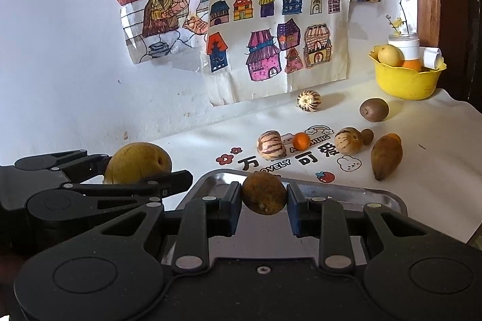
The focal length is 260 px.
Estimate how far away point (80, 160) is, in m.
0.183
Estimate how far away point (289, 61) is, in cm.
56.5
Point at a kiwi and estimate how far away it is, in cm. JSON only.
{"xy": [375, 110], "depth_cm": 48.7}
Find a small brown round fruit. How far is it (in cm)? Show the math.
Pixel: (263, 191)
Opposite edges: (264, 172), (264, 215)
Size in the image = 215 - 172 = 43 px
Actual size ≈ 2.4 cm
Distance from the camera = focal length * actual size / size in the image = 260 * 2.4 / 43 = 14.5 cm
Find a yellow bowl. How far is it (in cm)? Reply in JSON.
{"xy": [401, 83], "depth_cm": 53.2}
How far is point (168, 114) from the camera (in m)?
0.524
